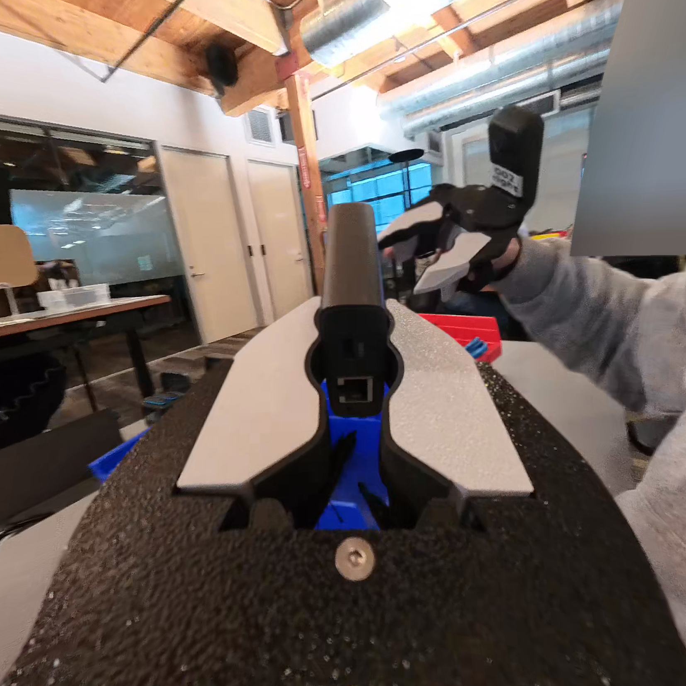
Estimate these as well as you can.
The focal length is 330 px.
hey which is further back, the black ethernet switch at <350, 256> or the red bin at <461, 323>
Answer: the red bin
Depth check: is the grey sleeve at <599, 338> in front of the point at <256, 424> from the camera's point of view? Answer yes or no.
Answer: no
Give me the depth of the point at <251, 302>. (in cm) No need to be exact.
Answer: 495cm
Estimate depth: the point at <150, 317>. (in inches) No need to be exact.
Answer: 154in
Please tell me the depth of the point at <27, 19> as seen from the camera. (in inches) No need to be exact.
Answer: 108in
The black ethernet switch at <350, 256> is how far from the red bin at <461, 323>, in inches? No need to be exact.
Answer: 26in
